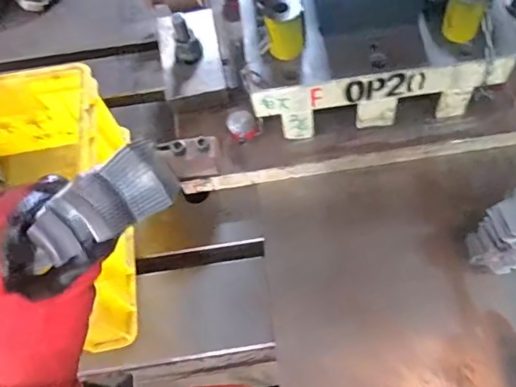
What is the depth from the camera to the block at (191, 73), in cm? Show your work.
Edge pixels: (186, 12), (200, 107)
Actual span across the view ≈ 13.2 cm
Apparent span = sqrt((200 - 186)^2 + (107 - 12)^2) = 96 px
Focal length ≈ 440 px
Distance = focal length * actual span / apparent span = 440 * 13.2 / 96 = 60.5 cm
